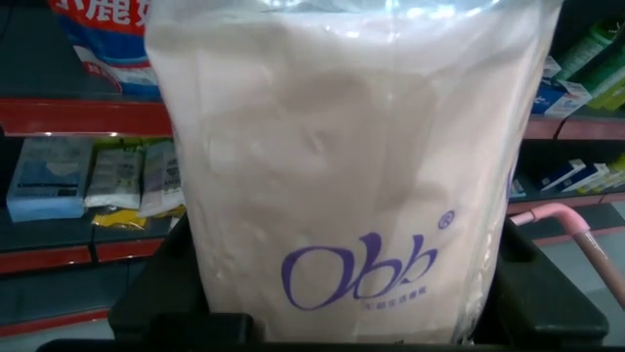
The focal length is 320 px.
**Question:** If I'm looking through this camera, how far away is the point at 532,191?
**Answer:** 107.5 cm

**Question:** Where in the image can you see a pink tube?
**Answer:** 576,230

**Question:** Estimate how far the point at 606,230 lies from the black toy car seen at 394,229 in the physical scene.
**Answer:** This photo doesn't show any black toy car.

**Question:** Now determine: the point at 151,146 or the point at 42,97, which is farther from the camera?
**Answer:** the point at 151,146

